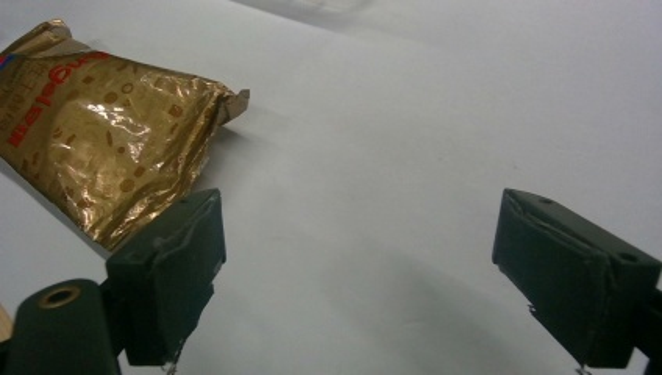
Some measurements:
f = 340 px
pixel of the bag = (102, 133)
